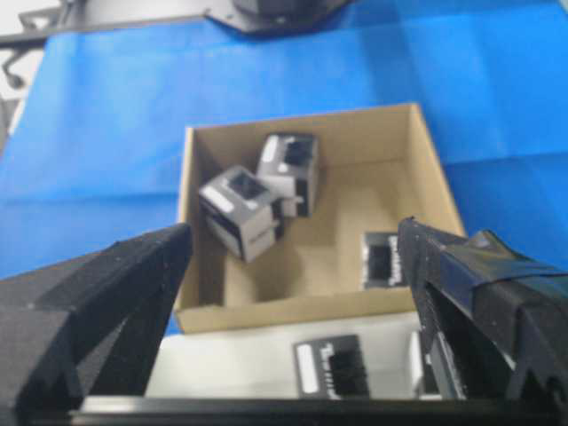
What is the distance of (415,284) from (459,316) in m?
0.02

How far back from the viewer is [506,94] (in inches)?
25.23

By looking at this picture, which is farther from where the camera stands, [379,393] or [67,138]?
[67,138]

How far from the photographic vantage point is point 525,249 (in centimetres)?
49.9

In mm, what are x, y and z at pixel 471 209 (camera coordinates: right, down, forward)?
(177, -10, 533)

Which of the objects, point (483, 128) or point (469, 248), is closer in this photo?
point (469, 248)

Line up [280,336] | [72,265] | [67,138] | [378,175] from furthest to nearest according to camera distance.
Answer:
[67,138]
[378,175]
[280,336]
[72,265]

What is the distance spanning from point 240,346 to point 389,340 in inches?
4.30

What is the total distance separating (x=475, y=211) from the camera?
53.2 centimetres

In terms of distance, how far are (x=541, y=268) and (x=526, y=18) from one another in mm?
736

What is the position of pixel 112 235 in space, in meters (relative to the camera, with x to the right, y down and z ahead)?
(-0.159, 0.014, 0.544)

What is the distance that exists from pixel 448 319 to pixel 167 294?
0.218 feet

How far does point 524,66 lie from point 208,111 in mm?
373

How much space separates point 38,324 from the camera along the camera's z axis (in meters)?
0.08

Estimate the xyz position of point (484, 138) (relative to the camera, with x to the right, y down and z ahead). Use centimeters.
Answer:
(21.0, -8.5, 59.5)

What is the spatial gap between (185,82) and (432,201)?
352 mm

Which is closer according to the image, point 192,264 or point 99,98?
point 192,264

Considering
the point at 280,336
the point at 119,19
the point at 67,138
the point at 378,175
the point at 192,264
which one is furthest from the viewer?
the point at 119,19

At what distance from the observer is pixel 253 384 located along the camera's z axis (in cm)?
43.3

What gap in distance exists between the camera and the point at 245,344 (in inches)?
16.49

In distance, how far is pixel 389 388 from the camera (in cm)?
42.3

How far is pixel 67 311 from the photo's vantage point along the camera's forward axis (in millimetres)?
89

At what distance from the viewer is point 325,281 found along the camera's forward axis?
19.41 inches
